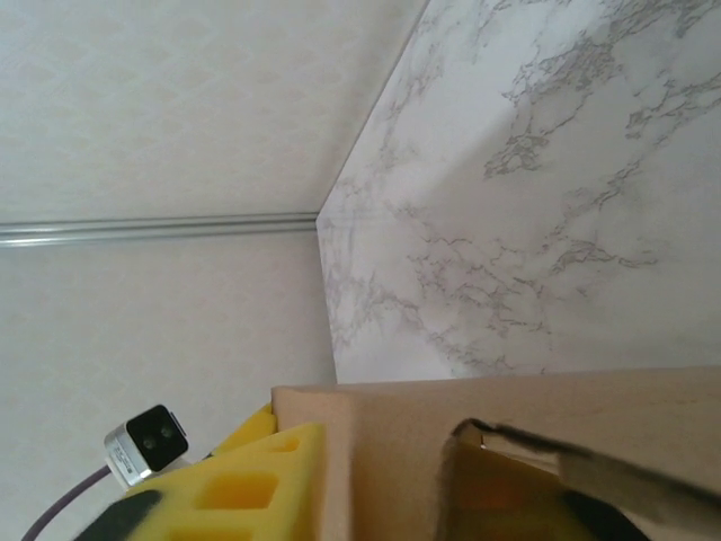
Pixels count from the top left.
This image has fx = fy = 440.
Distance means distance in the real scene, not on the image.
Question: Give me the direct distance from the point at (260, 182) to the point at (41, 163).
Answer: 11.7 inches.

Question: Depth of the point at (41, 163) minus depth of the point at (697, 95)?
Answer: 15.4 inches.

Question: Of the point at (150, 163) and the point at (571, 250), which lies nearer to the camera?
Answer: The point at (571, 250).

